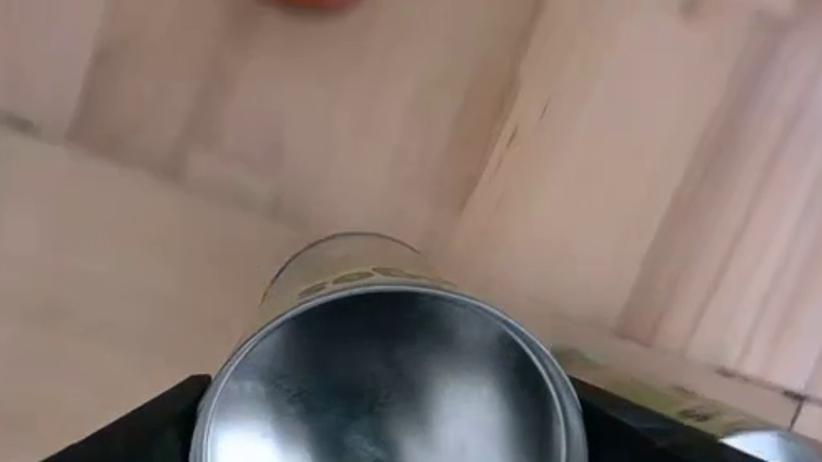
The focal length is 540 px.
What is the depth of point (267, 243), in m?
0.216
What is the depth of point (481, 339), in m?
0.090
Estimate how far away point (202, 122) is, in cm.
24.3
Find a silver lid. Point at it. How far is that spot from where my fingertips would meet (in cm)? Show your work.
Where the fingertips would meet: pixel (386, 393), depth: about 10.9 cm
Silver lid: pixel (385, 441), depth: about 9.2 cm
Ahead = object depth - fingertip depth = 9.2 - 10.9 = -1.7 cm
Right of the fingertips: about -0.2 cm
Down from the fingertips: about 0.5 cm
Straight-line distance = sqrt(ahead^2 + right^2 + down^2) = sqrt((-1.7)^2 + (-0.2)^2 + 0.5^2) = 1.8 cm
